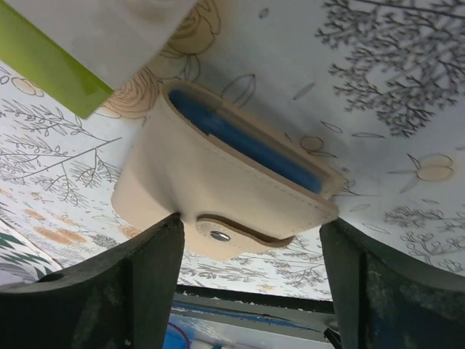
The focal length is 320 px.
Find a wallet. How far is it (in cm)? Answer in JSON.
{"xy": [215, 169], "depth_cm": 11.1}
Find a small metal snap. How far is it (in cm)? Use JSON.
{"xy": [221, 236], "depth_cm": 14.7}
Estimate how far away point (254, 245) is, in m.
0.15
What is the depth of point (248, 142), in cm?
11.1
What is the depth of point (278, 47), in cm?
8.6
